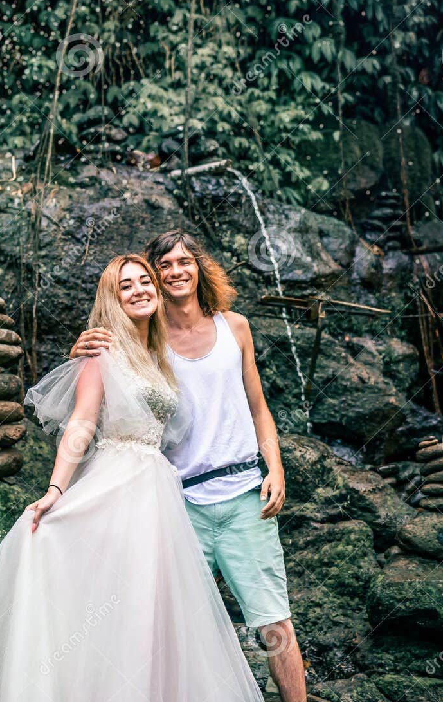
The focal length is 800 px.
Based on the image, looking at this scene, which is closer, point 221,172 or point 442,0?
point 221,172

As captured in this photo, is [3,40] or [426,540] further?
[3,40]

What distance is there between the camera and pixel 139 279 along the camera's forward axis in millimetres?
3592

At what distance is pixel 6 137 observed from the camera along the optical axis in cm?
776

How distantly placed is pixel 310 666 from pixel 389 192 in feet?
18.1

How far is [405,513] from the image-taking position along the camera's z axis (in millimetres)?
5632

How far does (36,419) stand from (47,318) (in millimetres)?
919

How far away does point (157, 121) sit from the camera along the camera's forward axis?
26.4ft

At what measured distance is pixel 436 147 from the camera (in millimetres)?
9590

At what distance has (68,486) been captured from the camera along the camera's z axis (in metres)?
3.41

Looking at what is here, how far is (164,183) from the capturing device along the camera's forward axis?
23.9 ft

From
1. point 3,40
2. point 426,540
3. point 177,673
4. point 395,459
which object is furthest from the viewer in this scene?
point 3,40

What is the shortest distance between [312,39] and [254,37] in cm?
64

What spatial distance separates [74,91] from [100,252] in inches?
102

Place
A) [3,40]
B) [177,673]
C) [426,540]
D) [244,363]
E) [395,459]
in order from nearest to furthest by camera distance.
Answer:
[177,673]
[244,363]
[426,540]
[395,459]
[3,40]

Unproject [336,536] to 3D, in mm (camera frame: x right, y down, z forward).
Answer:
(753, 1216, 5275)

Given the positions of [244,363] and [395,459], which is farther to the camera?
[395,459]

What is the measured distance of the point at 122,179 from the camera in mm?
7109

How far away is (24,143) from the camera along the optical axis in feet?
25.1

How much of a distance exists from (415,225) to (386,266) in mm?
724

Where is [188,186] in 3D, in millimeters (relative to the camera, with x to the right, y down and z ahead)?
(-302, -1476, 7170)

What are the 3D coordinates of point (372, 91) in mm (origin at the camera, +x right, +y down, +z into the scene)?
(1749, -3011, 9428)

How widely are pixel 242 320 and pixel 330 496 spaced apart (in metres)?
2.24
